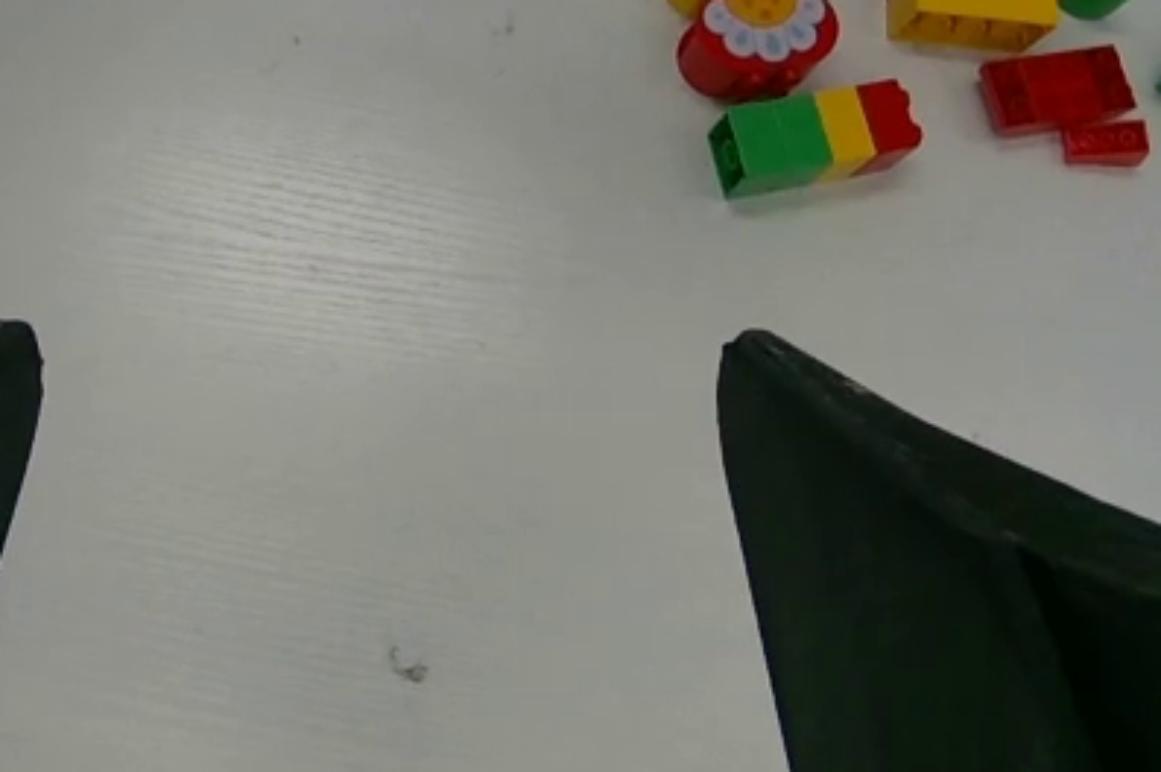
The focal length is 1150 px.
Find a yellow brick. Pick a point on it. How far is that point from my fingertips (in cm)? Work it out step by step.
Where the fingertips would meet: at (368, 350), depth ≈ 14.9 cm
Yellow brick: at (849, 135), depth ≈ 47.3 cm
Forward = object depth - fingertip depth = 47.3 - 14.9 = 32.4 cm
Right of the fingertips ≈ 18.8 cm
Down from the fingertips ≈ -5.2 cm
Distance = √(forward² + right² + down²) = √(32.4² + 18.8² + (-5.2)²) = 37.8 cm
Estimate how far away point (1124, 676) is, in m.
0.064
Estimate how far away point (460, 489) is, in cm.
45.5
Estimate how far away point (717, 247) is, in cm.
49.0
